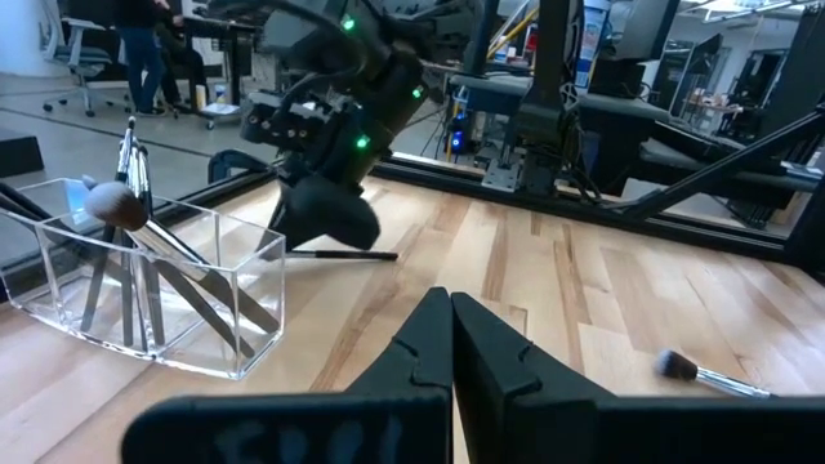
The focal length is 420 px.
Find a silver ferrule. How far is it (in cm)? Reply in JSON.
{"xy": [152, 237], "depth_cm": 22.5}
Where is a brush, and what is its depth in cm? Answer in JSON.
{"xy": [677, 367], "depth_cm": 31.0}
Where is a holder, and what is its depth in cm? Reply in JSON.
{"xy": [224, 295], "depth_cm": 24.9}
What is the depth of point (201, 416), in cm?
3.5
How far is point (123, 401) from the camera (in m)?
0.23
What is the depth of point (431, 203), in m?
0.58
